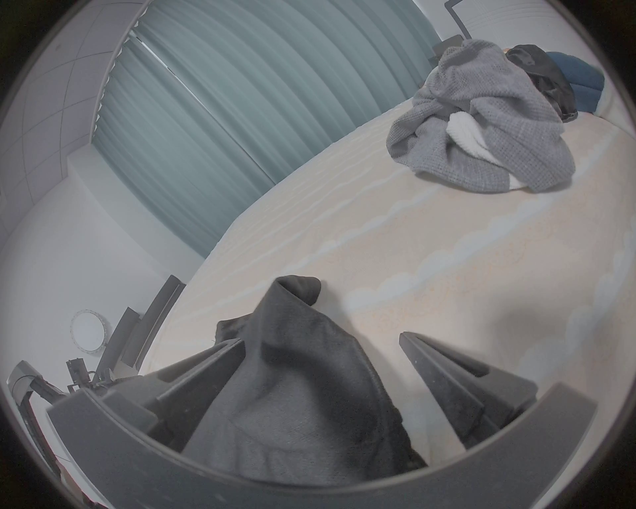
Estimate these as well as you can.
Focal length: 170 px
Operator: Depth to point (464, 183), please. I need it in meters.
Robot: About 0.109 metres
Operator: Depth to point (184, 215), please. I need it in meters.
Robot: About 1.692 metres
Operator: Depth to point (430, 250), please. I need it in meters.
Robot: About 0.105 metres
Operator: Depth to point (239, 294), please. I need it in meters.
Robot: About 0.255 metres
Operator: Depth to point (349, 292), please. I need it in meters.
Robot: About 0.128 metres
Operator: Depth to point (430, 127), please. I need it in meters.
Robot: About 0.148 metres
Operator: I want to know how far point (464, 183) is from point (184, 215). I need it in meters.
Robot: About 2.364 metres
